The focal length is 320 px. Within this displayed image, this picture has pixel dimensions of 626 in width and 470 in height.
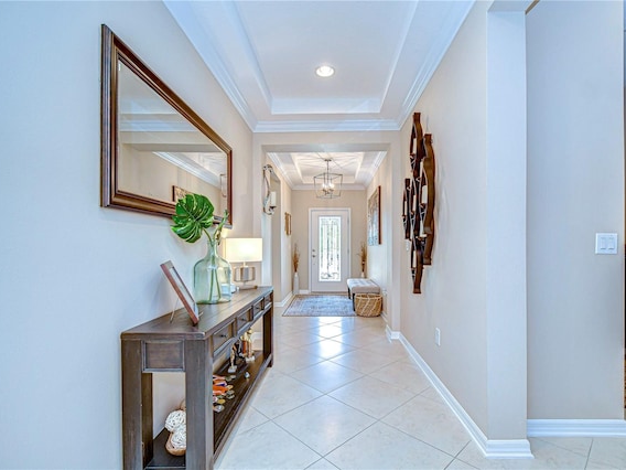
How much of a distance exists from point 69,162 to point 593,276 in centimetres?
261

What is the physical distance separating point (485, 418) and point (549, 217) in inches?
46.4

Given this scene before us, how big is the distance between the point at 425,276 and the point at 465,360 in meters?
0.89

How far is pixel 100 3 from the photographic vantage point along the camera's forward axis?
4.32 feet

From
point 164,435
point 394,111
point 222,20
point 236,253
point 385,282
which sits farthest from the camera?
point 385,282

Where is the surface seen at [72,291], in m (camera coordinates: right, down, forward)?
(-0.84, 0.20, 1.17)

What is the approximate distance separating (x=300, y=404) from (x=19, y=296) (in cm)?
182

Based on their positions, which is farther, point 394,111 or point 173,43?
point 394,111

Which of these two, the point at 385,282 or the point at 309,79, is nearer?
the point at 309,79

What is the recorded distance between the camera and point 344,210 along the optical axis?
770cm

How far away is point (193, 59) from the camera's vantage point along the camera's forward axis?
7.10 feet

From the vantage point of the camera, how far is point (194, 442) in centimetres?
143

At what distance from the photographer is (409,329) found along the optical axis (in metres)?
3.34

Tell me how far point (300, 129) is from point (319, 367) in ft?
8.46

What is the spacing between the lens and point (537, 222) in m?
1.82

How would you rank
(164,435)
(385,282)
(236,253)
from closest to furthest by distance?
(164,435), (236,253), (385,282)

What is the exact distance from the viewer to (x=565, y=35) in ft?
6.00

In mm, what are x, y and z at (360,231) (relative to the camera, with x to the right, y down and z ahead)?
(1165, -94, 7680)

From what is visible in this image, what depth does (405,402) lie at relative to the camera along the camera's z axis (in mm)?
2271

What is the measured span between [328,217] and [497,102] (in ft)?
20.2

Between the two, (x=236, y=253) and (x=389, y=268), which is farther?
(x=389, y=268)

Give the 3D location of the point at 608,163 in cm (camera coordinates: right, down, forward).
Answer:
(173, -41, 180)

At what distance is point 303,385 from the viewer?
260 centimetres
